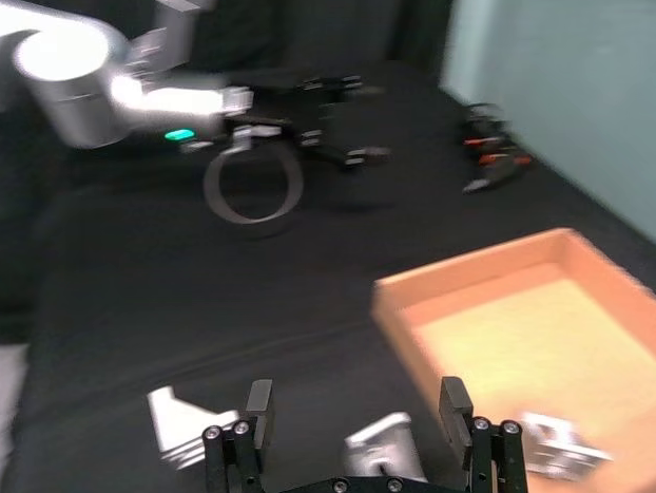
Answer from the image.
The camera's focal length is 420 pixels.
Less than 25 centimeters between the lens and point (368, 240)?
no
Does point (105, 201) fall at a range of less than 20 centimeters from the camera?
no
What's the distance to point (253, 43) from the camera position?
around 81.0 centimeters
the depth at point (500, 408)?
around 29.8 centimeters
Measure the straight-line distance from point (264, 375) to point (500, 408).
around 17.3 centimeters
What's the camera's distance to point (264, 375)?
around 30.7 centimeters
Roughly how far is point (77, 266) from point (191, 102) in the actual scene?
around 18.2 centimeters
